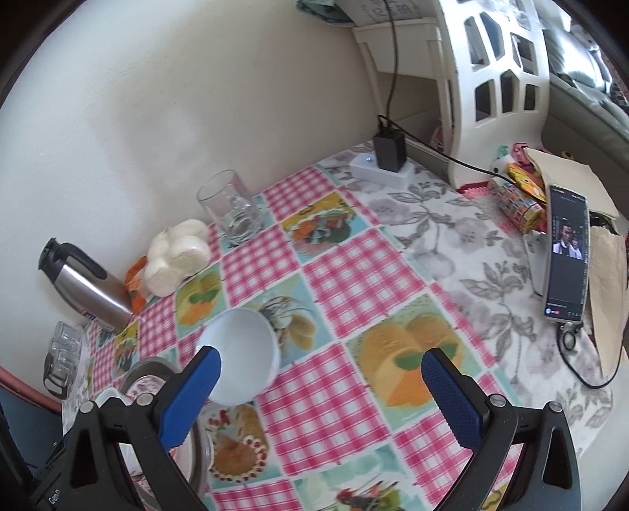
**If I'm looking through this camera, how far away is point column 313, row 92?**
The camera is 16.1 in from point column 313, row 92.

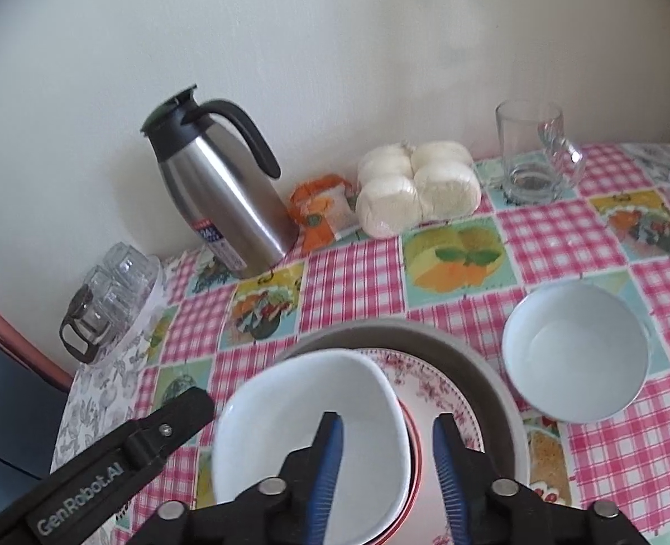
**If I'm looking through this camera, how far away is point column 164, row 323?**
The camera is 20.5 in from point column 164, row 323.

